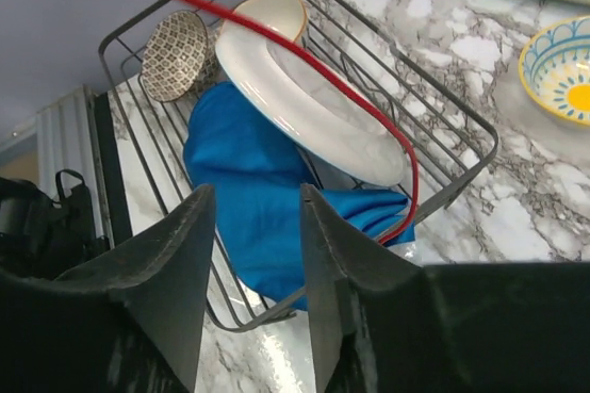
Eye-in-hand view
1. Pushed sideways the short way to the frame's border, which border does the small patterned bowl at pixel 564,63 hit, right or left?
right
2. Which half of the photo would a careless crop have to discard to lose the part of the small patterned bowl at pixel 564,63, right or left?
right
